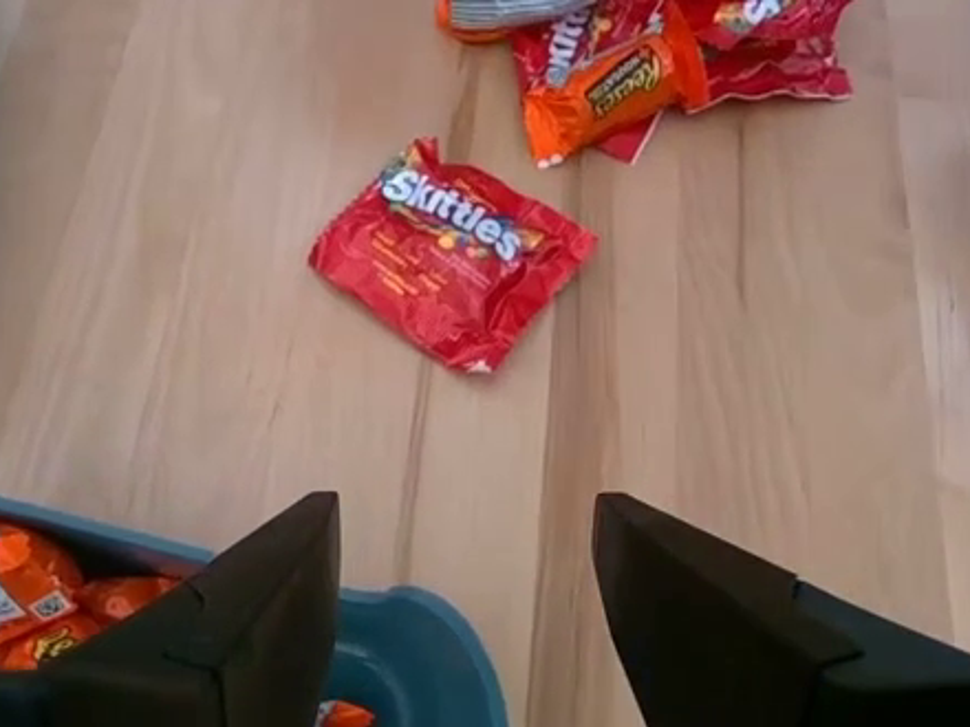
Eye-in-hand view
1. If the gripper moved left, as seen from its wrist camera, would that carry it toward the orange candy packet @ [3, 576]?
yes
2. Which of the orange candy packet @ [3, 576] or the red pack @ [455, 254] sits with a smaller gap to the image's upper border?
the red pack
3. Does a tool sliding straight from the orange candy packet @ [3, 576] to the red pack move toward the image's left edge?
no
